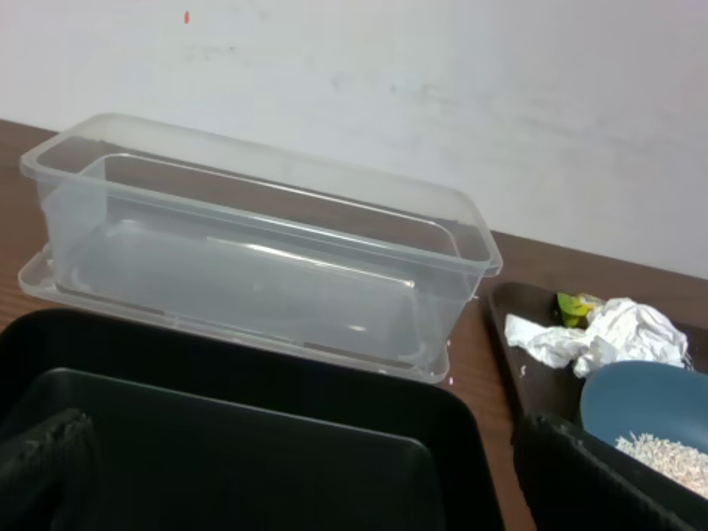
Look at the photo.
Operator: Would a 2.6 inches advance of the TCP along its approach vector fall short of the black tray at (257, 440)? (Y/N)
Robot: Y.
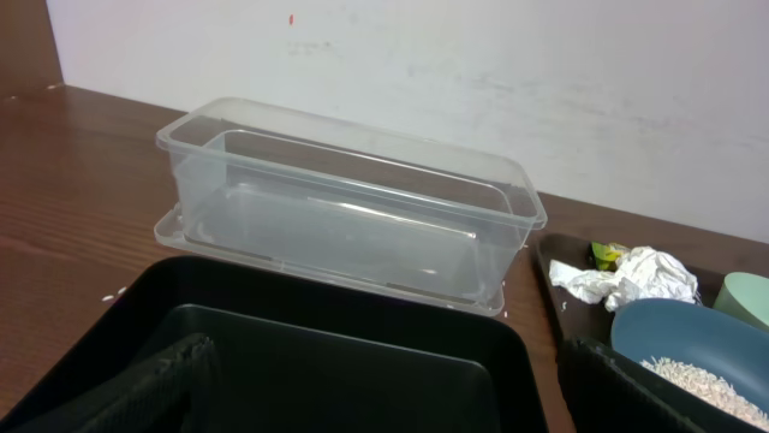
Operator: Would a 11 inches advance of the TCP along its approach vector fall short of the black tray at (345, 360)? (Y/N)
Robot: N.
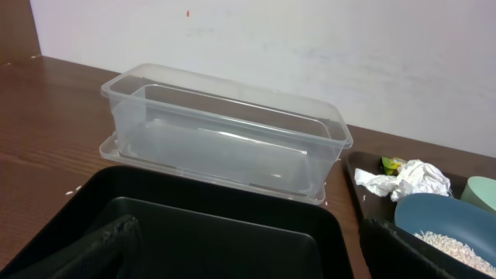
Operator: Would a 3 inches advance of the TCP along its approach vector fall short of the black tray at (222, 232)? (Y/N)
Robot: Y.
